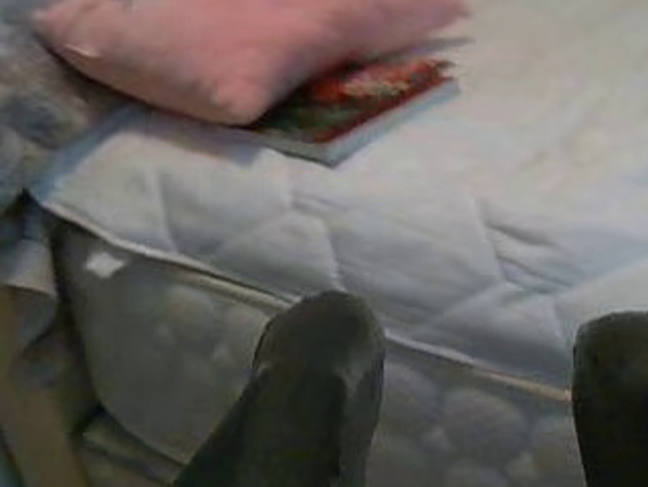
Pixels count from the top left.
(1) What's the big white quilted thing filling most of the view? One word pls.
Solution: Mattress
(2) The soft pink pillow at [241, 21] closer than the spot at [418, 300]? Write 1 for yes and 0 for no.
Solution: 0
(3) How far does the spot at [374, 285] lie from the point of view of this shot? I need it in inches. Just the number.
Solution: 22.8
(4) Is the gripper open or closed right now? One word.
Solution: Open
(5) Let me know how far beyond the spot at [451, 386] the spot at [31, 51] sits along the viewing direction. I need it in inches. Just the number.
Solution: 7.5
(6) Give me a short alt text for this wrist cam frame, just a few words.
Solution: Gripper facing a mattress with a pillow and book
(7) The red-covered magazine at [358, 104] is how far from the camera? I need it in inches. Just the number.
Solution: 27.8
